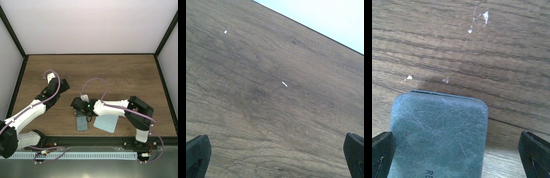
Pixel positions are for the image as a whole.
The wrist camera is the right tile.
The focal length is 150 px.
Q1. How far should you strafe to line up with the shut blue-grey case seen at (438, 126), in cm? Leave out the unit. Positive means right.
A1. -1.2

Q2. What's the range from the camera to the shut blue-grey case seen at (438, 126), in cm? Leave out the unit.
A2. 9.6

